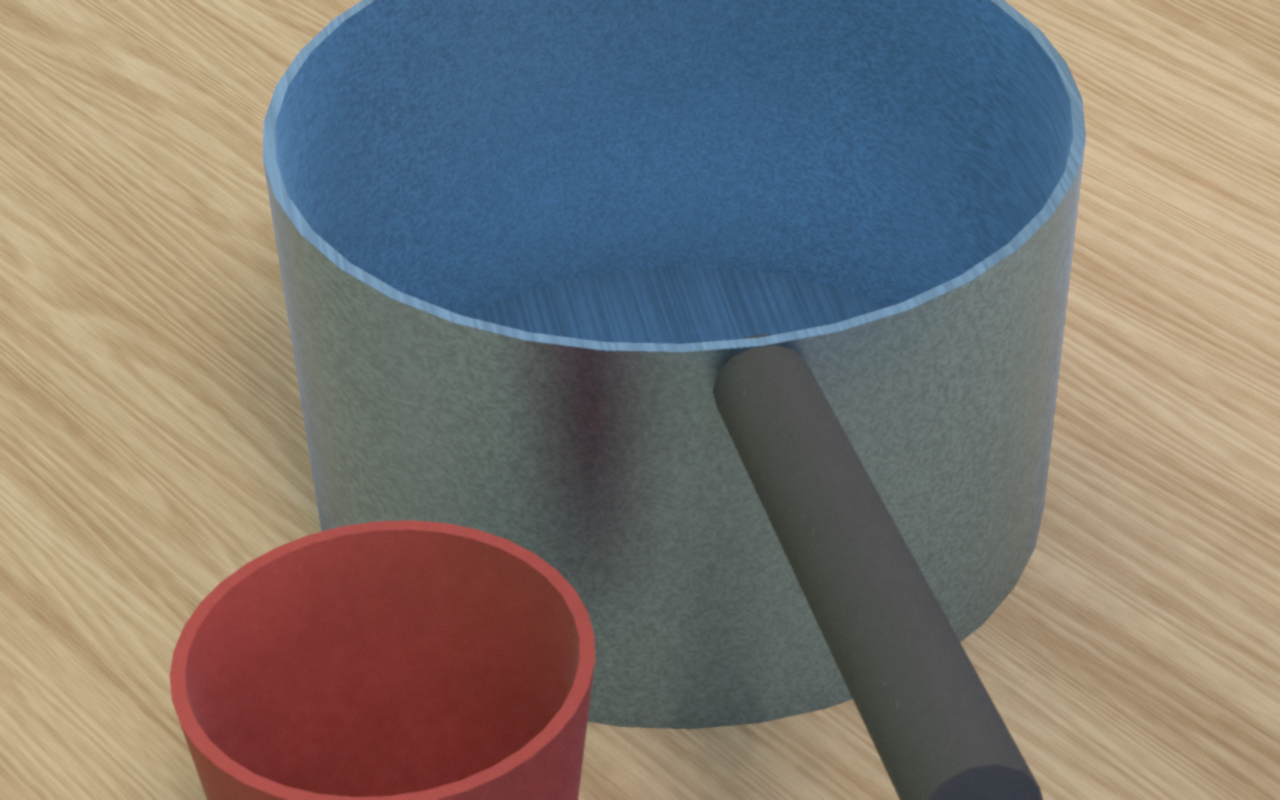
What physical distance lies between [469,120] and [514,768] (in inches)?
11.46

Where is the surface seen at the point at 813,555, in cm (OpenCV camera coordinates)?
(3.3, 3.0, 53.4)

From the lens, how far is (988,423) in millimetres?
660

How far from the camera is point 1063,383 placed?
2.572 feet

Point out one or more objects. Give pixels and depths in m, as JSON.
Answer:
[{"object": "pot", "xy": [698, 238], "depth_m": 0.821}]

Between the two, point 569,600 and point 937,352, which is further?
point 937,352

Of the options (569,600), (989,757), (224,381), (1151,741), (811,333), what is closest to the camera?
(989,757)

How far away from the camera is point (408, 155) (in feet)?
2.514

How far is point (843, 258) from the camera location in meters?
0.809

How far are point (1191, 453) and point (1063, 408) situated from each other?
0.038 m

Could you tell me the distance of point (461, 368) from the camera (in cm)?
62.4

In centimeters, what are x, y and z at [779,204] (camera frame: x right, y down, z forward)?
(4.0, -5.6, 80.9)

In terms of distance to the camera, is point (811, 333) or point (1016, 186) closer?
point (811, 333)

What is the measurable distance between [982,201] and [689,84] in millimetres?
92

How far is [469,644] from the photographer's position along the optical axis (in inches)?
23.37

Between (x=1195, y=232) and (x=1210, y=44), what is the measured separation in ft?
0.372

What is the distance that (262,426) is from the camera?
77.8 cm

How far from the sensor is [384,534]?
583mm
